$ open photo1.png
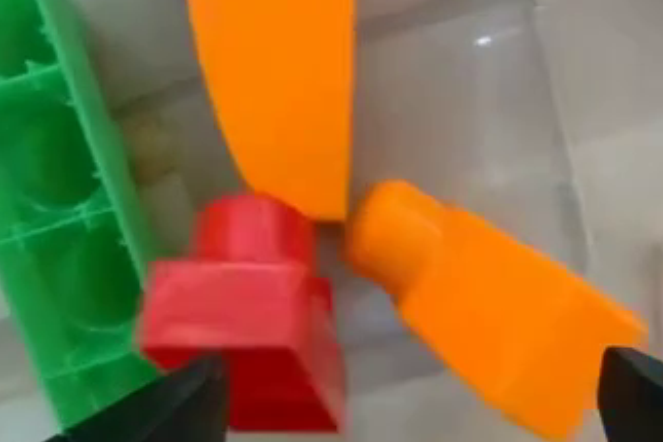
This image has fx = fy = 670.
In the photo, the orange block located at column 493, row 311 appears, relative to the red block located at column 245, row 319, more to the right.
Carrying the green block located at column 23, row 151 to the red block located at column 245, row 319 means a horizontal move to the right in the frame.
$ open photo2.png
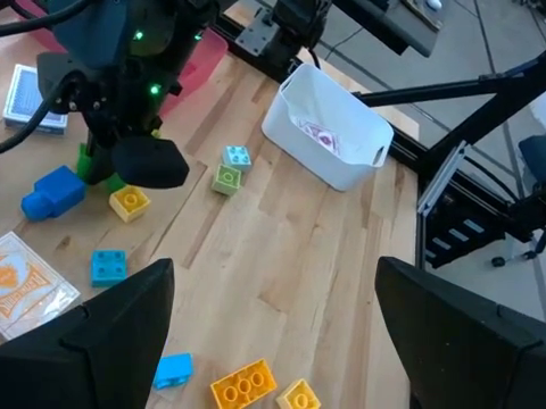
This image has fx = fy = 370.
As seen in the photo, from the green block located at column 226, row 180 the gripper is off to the right.
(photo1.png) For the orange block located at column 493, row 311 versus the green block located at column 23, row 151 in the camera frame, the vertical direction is down.
